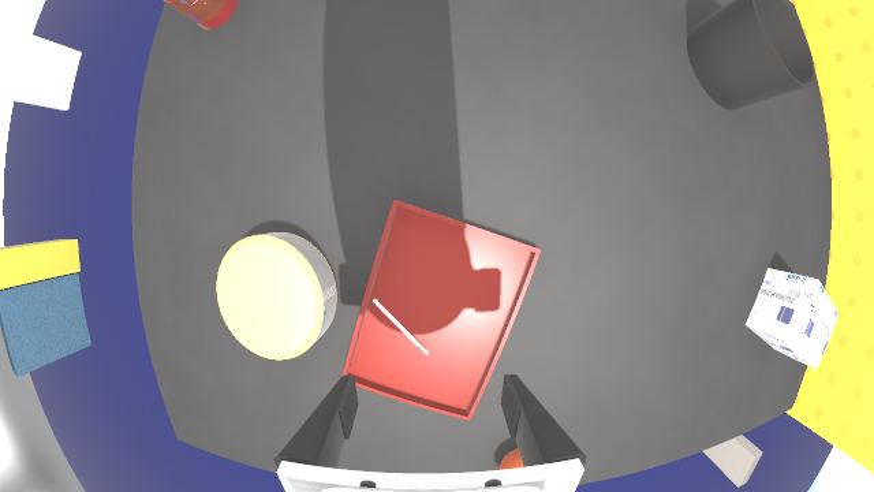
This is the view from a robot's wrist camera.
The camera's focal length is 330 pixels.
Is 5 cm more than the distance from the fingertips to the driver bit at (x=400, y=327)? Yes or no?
No
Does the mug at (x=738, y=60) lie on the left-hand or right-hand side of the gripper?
Right
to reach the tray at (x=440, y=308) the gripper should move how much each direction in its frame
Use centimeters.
Right 0.8 cm, up 0.2 cm and forward 8.8 cm
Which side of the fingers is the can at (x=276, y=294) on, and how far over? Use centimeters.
Left 9.5 cm
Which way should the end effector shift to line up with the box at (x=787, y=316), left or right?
Right
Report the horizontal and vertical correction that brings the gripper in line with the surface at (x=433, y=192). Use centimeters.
Right 0.3 cm and up 7.8 cm
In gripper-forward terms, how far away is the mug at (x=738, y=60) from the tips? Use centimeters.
4.7 cm
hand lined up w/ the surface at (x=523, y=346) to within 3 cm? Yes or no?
No
